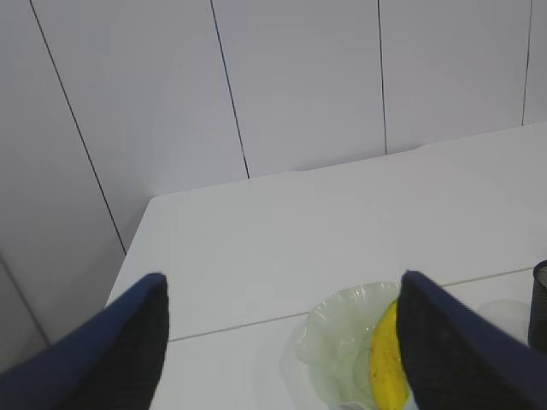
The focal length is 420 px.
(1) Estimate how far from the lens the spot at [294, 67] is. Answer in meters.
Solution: 1.070 meters
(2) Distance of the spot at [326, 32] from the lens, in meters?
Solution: 1.041 meters
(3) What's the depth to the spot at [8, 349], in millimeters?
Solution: 1196 millimeters
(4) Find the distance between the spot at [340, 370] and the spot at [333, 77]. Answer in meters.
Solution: 0.764 meters
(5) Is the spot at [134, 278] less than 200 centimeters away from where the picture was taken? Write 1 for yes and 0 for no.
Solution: 1
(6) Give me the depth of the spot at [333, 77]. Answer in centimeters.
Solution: 109.1 centimeters
